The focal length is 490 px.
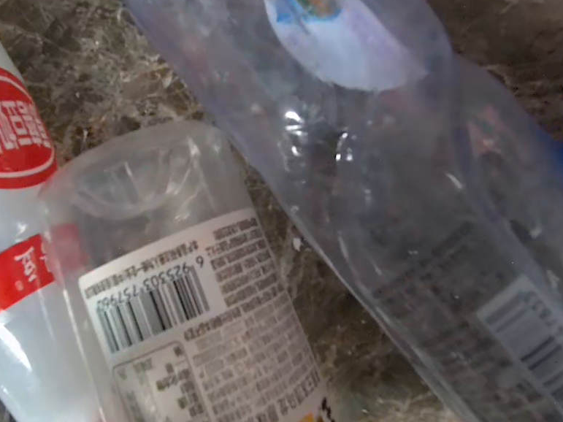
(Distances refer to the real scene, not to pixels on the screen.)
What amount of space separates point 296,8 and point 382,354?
99 mm

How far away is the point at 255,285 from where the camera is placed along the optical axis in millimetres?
118

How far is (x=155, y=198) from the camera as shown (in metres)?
0.11

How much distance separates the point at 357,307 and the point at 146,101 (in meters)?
0.10

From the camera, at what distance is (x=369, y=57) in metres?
0.11

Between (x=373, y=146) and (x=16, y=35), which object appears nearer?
(x=373, y=146)

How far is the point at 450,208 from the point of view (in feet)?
0.33

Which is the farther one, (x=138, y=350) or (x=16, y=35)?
(x=16, y=35)

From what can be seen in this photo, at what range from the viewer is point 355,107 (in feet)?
0.35

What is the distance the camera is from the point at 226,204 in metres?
0.12

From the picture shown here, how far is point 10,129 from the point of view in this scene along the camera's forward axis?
135 mm

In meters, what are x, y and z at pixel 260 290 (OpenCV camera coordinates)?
(-0.006, 0.018, 0.118)

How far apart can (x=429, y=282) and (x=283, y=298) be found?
1.50 inches

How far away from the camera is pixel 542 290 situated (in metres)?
0.10

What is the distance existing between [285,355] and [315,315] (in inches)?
1.68

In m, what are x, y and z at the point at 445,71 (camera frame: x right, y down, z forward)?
(0.032, -0.026, 0.106)

